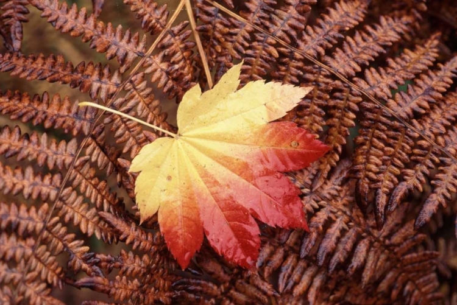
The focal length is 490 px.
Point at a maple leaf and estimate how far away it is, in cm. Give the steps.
Location: (226, 168)
Endpoints: (167, 245), (292, 86)
Size in the image = √((292 - 167)² + (245 - 86)²) = 202 px
Physical size ≈ 7.8 cm
Distance = focal length · physical size / size in the image = 490 · 7.8 / 202 = 18.9 cm
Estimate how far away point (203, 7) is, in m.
0.201
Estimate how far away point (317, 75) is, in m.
0.201
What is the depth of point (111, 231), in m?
0.190
